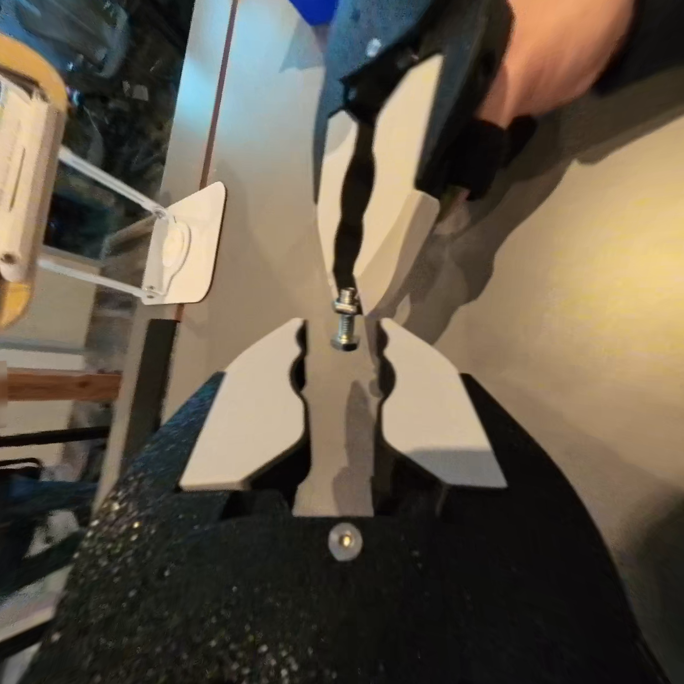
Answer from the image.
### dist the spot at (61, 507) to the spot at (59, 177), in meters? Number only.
2.633

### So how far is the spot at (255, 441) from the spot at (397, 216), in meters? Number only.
0.090

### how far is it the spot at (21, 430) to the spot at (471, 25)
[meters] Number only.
4.162

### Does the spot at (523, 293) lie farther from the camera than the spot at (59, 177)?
no

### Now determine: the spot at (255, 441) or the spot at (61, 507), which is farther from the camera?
spot at (61, 507)

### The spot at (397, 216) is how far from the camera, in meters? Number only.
0.106

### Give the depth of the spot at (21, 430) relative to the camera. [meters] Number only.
2.722

